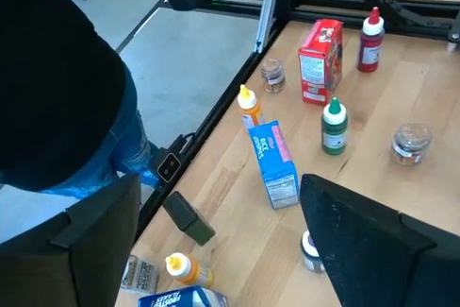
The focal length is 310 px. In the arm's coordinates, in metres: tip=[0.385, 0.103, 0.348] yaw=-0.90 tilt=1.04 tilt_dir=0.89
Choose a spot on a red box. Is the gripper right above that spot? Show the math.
Red box: pixel (319, 47)
Spot straight below the gripper: below the image
Offset right in the image ≈ 0.095 m
Offset up in the image ≈ 0.316 m
Image right, in the arm's axes = (cos(yaw), sin(yaw)) = (cos(-0.90), sin(-0.90)) = (0.622, -0.783)
Image up, in the arm's axes = (-sin(yaw), cos(yaw)) = (0.783, 0.622)
Move = offset right × image right + offset up × image up = 0.095 × (0.622, -0.783) + 0.316 × (0.783, 0.622) = (0.307, 0.122) m
Target = tip + move = (0.385, 0.103) + (0.307, 0.122) = (0.692, 0.225) m
Distance to move = √(0.307² + 0.122²) = 0.330 m
Lined up (within 0.02 m)? 0.330 ≥ 0.02, so no
